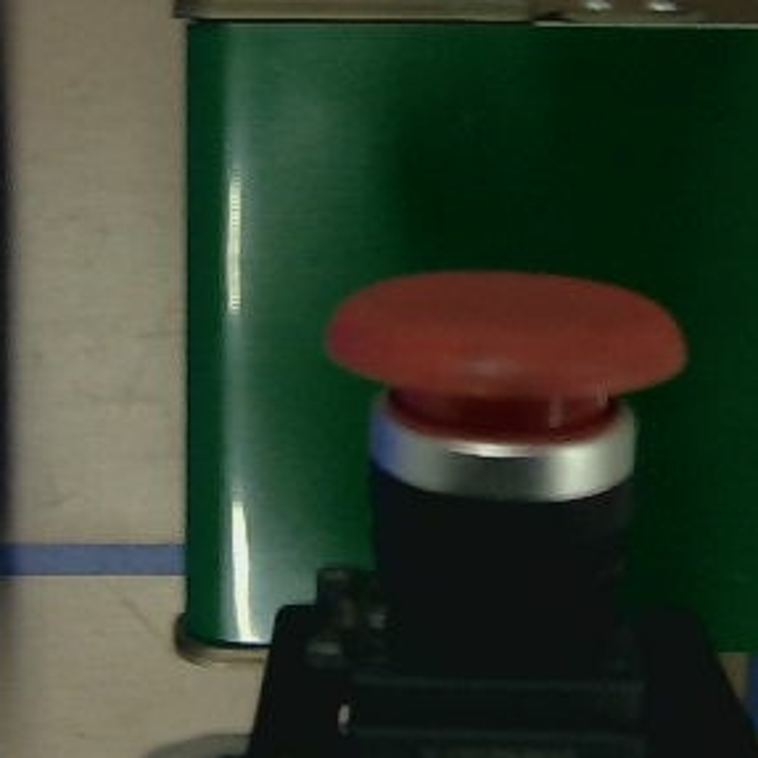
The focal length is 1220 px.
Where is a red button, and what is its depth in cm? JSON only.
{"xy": [492, 352], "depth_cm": 14.4}
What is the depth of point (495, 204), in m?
0.28
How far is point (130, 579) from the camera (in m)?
0.37
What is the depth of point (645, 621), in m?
0.15
